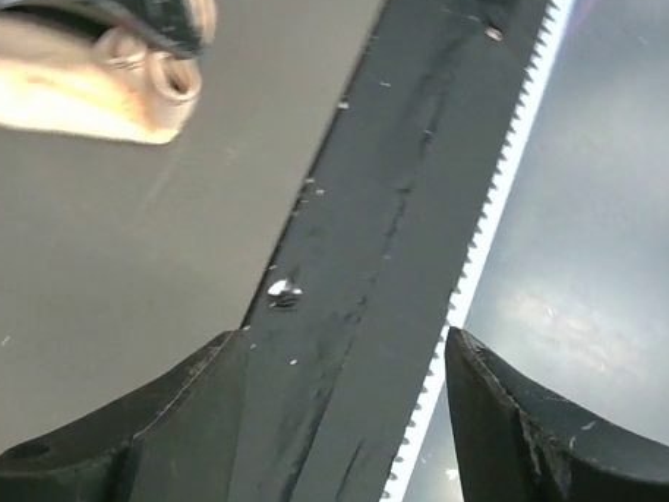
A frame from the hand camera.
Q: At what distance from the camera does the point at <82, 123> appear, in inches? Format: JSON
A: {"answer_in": 11.6}
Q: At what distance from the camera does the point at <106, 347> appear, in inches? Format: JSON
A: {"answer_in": 11.4}
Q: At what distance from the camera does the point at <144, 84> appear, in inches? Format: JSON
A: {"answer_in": 11.3}
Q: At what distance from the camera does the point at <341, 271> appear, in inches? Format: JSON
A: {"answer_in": 13.3}
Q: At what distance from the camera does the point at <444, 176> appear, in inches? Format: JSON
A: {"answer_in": 14.5}
